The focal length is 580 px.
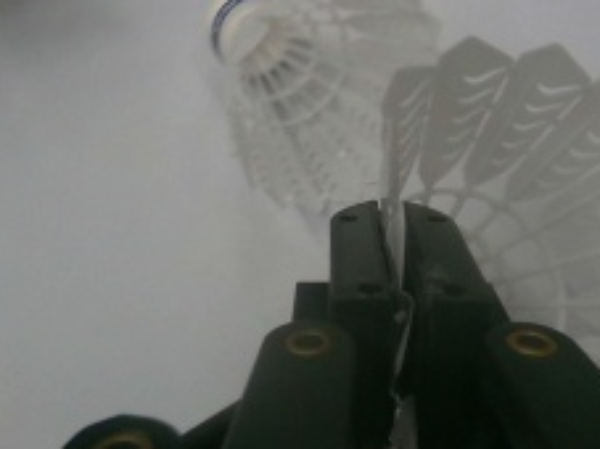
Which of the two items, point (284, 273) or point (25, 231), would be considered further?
point (25, 231)

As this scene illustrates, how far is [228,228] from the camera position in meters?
0.174

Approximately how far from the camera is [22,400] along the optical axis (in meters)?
0.164

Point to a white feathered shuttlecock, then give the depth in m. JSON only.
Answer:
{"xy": [588, 209], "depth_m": 0.125}

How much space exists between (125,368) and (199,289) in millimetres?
29

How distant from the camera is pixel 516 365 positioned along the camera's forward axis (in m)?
0.064

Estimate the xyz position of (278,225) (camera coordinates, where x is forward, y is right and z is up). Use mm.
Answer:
(171, -6, 0)

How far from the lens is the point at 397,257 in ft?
0.311

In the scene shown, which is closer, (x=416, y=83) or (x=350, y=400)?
(x=350, y=400)

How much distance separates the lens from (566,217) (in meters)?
0.128

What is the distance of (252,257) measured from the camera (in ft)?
0.550

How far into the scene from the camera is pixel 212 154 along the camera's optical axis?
189 mm

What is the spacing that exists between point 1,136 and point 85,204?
5.2 centimetres

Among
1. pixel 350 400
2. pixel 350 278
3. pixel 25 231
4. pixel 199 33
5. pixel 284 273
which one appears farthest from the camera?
pixel 199 33

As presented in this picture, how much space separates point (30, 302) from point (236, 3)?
0.365 feet

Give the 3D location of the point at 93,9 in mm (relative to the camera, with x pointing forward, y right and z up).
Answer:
(237, -83, 88)

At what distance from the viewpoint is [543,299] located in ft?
0.425
